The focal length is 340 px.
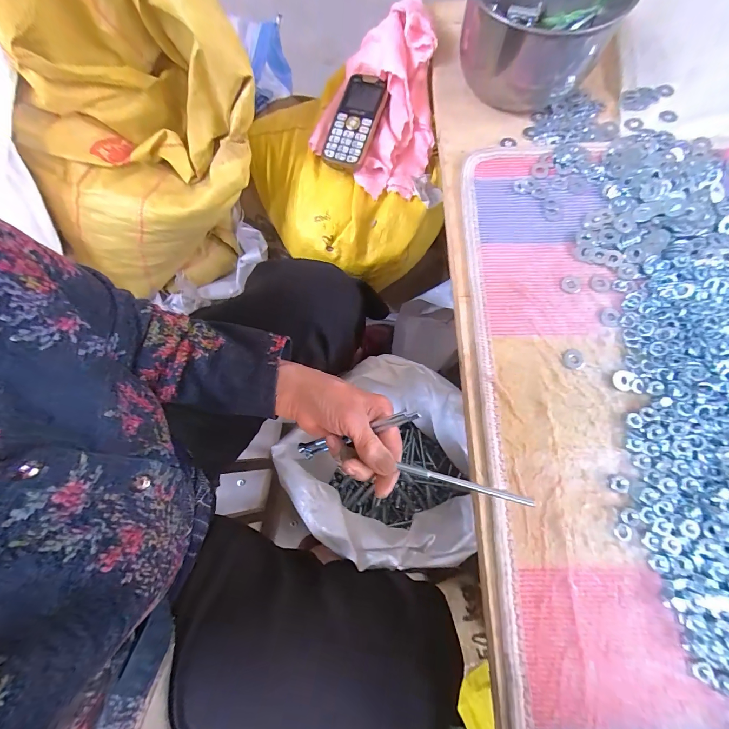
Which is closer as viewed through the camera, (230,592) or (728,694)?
(728,694)

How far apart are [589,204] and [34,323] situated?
499 millimetres

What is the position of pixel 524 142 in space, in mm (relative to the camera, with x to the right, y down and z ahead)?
(188, -261, 393)

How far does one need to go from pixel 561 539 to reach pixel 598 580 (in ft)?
0.133

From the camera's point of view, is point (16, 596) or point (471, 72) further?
point (471, 72)

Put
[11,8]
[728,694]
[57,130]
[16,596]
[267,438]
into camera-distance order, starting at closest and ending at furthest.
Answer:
[16,596] → [728,694] → [11,8] → [57,130] → [267,438]

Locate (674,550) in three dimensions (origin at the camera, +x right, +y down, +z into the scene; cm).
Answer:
(24.6, 14.8, 26.6)

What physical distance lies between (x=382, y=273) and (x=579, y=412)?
31.1cm

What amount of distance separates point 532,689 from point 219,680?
0.269 meters

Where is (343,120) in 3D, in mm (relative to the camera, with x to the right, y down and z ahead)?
(-27, -316, 434)

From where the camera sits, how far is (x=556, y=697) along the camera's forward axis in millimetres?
251

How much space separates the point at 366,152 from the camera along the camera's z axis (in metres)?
0.441

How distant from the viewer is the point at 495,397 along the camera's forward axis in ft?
1.013

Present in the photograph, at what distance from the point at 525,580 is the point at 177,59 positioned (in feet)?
2.178

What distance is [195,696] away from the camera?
0.297m

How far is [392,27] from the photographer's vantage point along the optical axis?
41.1 cm

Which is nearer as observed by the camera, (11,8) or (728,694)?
(728,694)

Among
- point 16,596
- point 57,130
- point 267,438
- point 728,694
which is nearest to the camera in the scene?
point 16,596

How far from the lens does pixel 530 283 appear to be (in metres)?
0.340

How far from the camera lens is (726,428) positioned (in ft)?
0.922

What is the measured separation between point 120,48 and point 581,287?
0.572 m

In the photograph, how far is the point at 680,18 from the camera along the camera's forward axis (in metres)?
0.452

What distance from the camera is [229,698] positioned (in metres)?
0.300
